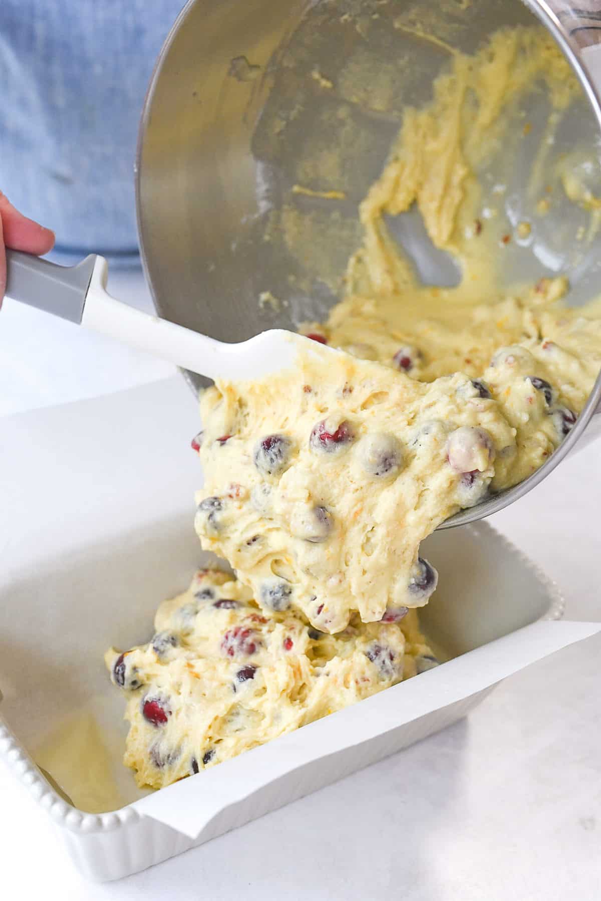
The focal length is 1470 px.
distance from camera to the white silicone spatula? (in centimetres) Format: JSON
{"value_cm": 62.3}
